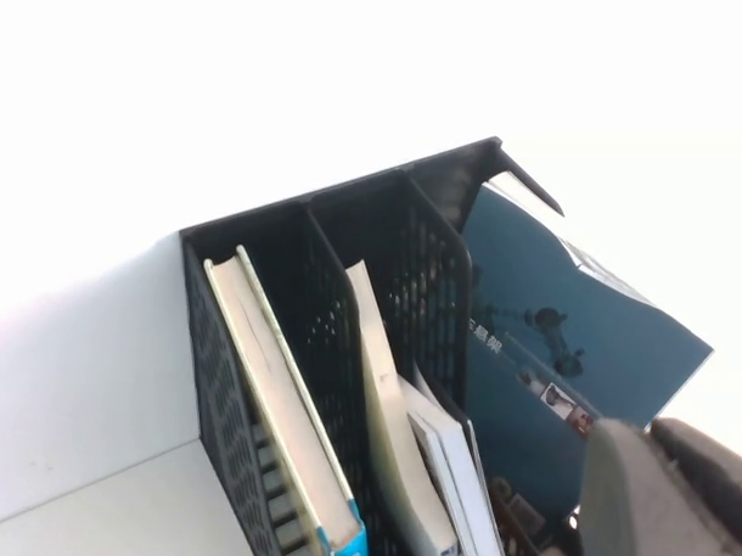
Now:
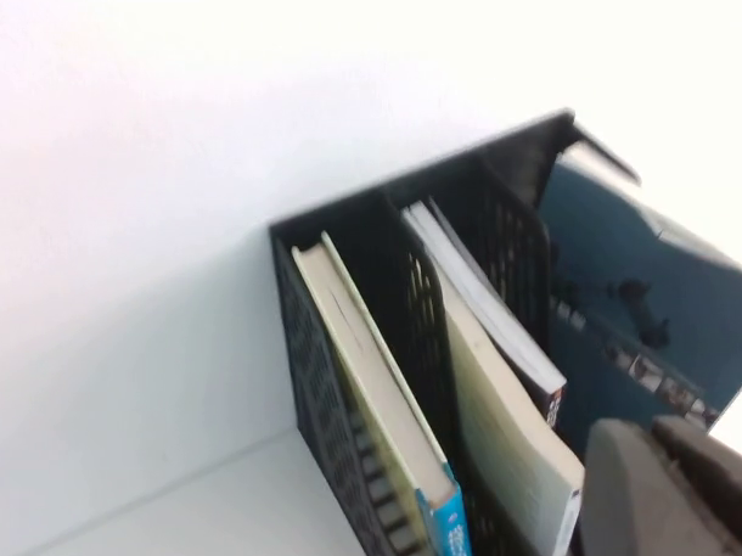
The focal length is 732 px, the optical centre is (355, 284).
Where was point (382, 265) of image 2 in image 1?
[300, 278]
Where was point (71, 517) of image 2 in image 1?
out of view
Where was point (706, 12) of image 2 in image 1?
[636, 45]
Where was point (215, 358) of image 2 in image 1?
[115, 366]
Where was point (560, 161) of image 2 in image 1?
[485, 185]
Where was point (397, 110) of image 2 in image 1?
[324, 120]
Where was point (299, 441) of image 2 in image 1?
[203, 452]
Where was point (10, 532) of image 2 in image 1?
out of view
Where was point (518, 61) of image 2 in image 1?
[451, 80]
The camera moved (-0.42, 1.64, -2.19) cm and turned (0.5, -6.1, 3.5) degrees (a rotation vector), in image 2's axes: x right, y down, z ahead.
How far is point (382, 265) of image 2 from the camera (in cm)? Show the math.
In image 1: (300, 278)
Lens distortion: small
Without the rotation = (300, 278) rotated by (-0.5, 6.1, -3.5) degrees = (378, 285)
Disparity in y = 285 − 265 = 20 px
Pixels from centre = 285 − 284 = 1 px
Depth = (focal length × move down − pixels from centre × move ahead) ÷ disparity = (732 × 1.64 − 1 × (-2.19)) ÷ 20 = (1200.48 − (-2.19)) ÷ 20 = 1202.67 ÷ 20 = 60.1 cm
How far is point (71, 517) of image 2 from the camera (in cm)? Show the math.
In image 1: out of view, so can't triangulate
Depth by eye ≈ 63.5 cm
